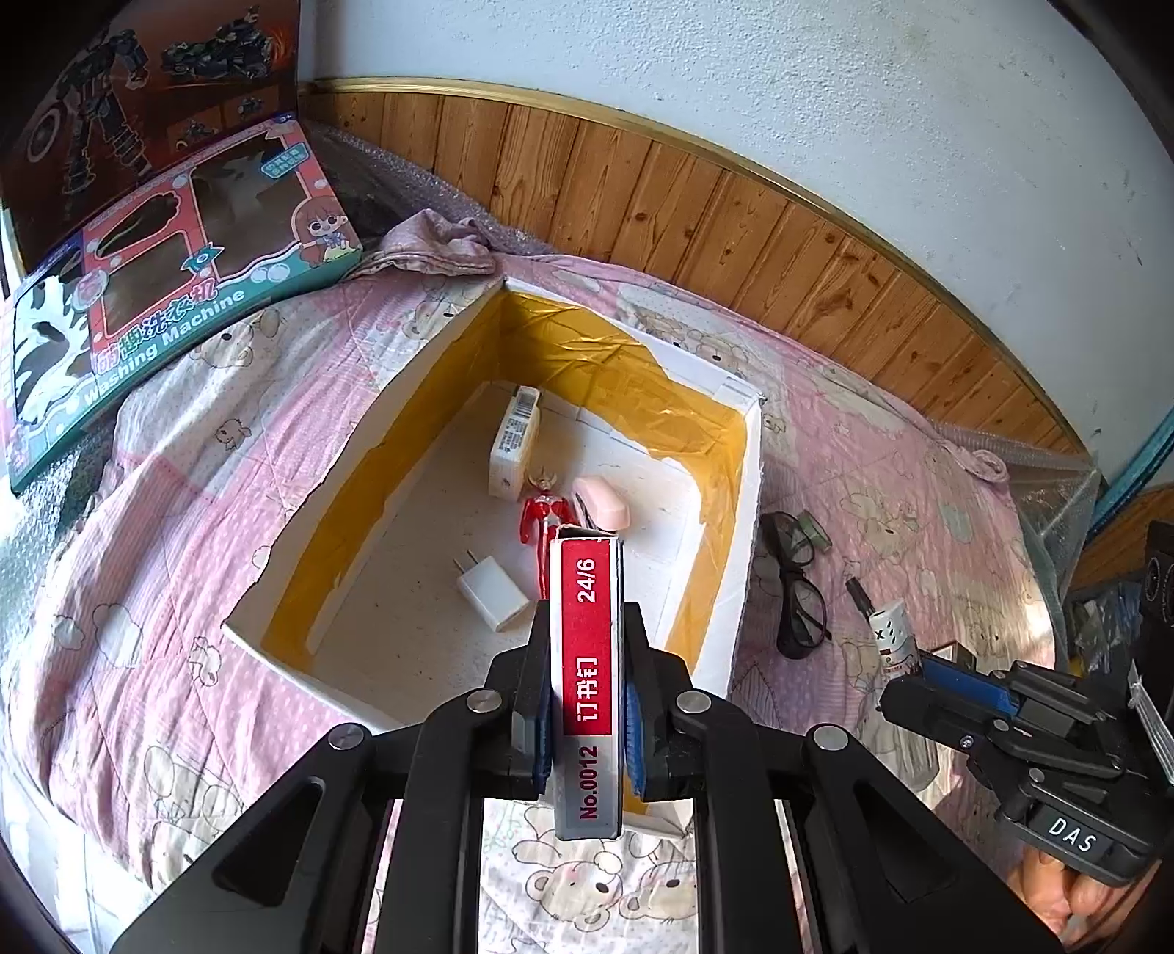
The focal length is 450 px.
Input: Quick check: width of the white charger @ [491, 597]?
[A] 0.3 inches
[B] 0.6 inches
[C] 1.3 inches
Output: C
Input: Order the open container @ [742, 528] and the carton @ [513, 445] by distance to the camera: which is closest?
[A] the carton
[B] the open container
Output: B
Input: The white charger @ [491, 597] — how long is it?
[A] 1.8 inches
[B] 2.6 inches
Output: A
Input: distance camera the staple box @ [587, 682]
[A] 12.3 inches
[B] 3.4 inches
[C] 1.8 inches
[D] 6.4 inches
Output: B
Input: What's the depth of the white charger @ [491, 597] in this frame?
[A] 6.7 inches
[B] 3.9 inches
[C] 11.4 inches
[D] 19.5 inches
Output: C
